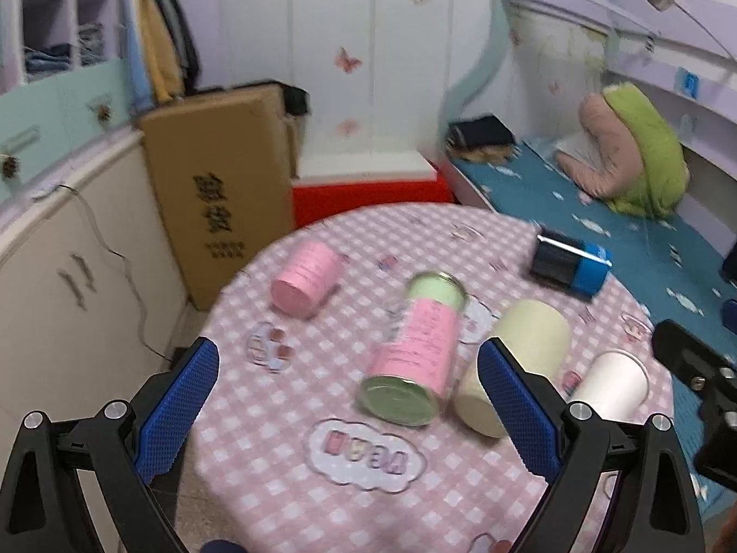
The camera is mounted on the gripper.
In comparison to the small pink cup located at (315, 266), how is the white paper cup located at (614, 386) placed relative to the camera: closer or farther? Answer: Closer.
quick one: does the small pink cup located at (315, 266) move right or left to get to the white paper cup located at (614, 386)? Answer: Right.
Hey, in this wrist-cam shot, is the small pink cup located at (315, 266) down or up from the white paper cup located at (614, 386)? Answer: Up.
Does the small pink cup located at (315, 266) span more than 5 inches in width? True or false? Answer: False.
